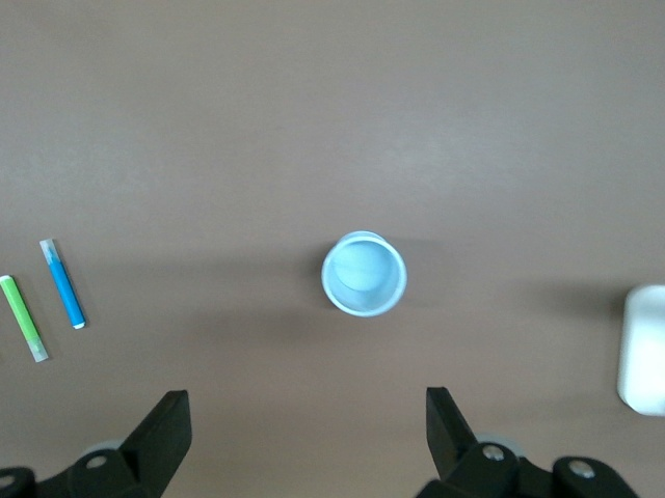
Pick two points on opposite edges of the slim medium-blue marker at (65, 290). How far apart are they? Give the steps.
Real size ~ 13.3 cm
Endpoints: (46, 240), (80, 328)
Size in the image = sqrt((80 - 46)**2 + (328 - 240)**2) = 94 px
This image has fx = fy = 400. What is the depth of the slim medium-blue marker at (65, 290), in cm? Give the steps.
Depth = focal length * real size / size in the image = 400 * 13.3 / 94 = 56.6 cm
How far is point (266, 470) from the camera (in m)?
0.580
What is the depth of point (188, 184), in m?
0.537
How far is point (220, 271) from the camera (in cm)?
54.9
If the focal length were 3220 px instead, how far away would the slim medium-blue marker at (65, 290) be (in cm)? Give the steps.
Depth = focal length * real size / size in the image = 3220 * 13.3 / 94 = 455.6 cm
